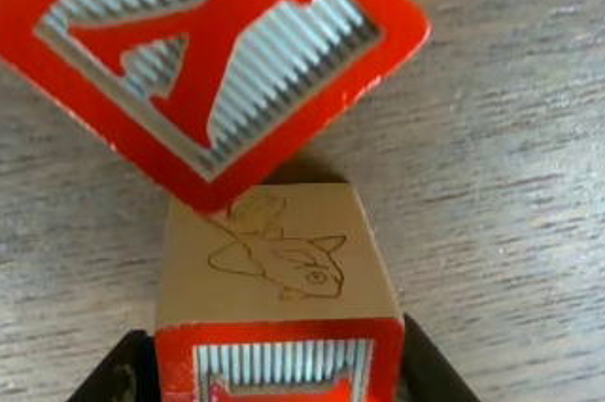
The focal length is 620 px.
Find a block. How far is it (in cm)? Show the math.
Location: (280, 325)
Edges: (155, 333), (401, 326)
Apparent span = √((401 − 155)² + (333 − 326)²) = 246 px
Real span ≈ 2.9 cm
Depth = focal length × real span ÷ apparent span = 620 × 2.9 ÷ 246 = 7.3 cm
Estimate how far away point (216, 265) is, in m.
0.08
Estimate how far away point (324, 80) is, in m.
0.06
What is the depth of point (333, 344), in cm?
7.5
